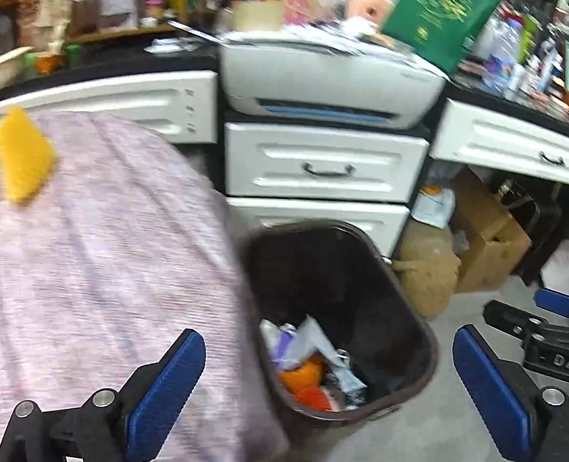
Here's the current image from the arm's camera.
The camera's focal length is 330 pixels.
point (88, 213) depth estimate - 24.4 cm.
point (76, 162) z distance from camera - 30.3 cm.
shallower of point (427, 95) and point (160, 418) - Point (160, 418).
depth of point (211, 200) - 27.1 cm.
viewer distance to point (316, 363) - 57.0 cm.
